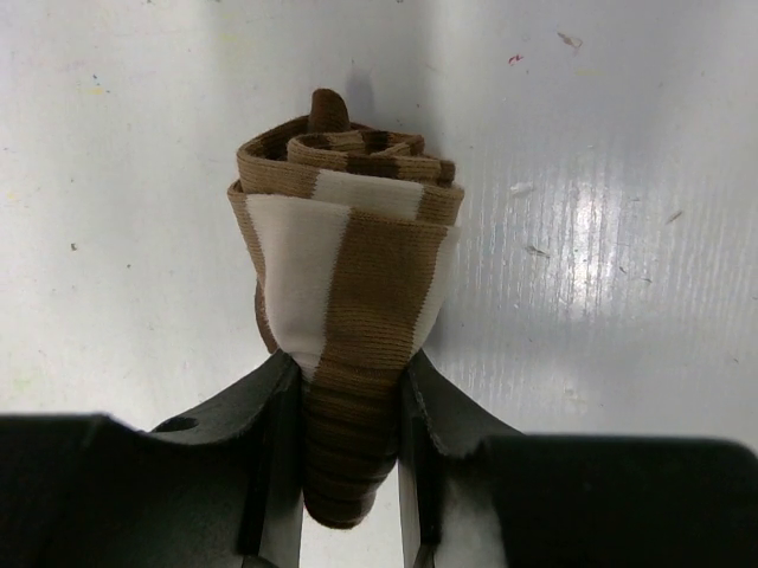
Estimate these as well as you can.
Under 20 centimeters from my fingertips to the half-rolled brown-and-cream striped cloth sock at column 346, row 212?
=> Yes
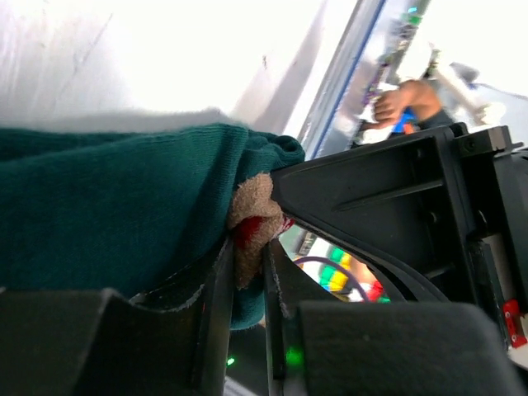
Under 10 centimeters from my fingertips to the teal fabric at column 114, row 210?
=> Yes
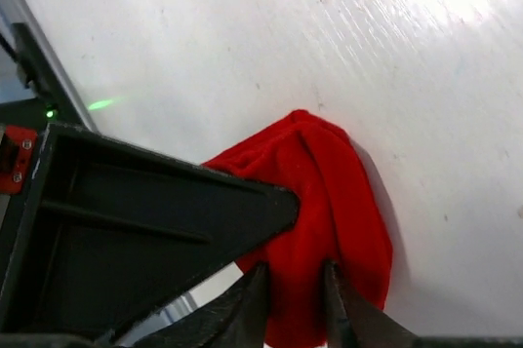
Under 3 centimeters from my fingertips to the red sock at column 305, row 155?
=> No
